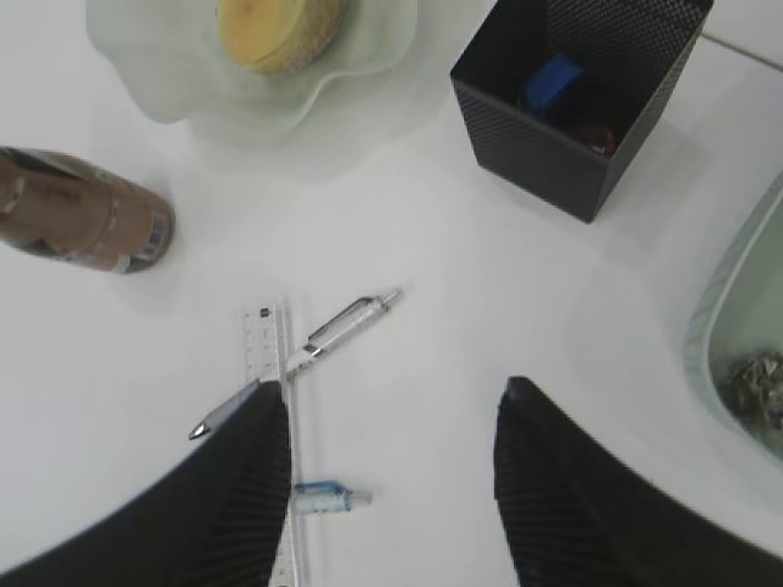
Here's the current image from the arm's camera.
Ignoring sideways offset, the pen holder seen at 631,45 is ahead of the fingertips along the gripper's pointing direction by 18.6 cm.
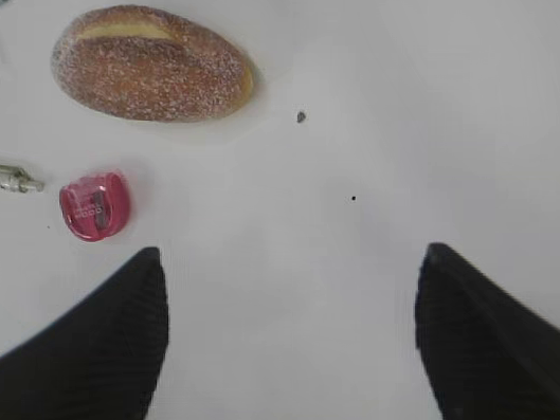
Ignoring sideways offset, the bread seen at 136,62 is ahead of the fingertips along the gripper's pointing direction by 16.4 cm.
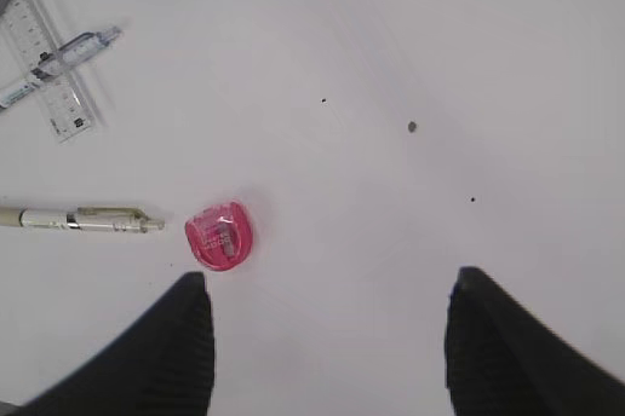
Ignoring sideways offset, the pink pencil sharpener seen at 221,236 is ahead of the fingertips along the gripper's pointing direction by 22.1 cm.
